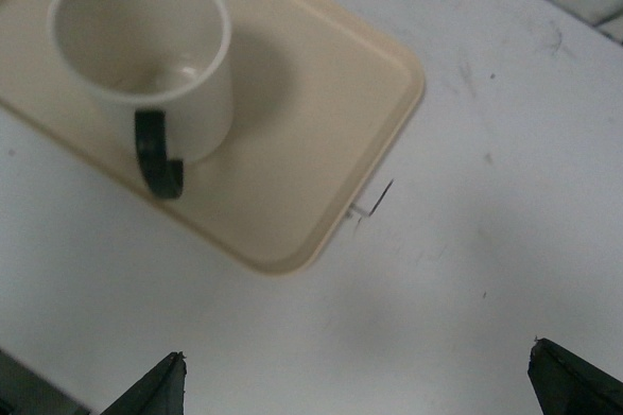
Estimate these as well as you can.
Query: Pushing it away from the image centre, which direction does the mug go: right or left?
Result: left
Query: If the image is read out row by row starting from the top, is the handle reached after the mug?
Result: yes
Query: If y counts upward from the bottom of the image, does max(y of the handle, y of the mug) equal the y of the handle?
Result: no
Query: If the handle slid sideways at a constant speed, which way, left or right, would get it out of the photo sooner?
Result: left
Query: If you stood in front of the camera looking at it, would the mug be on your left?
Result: no
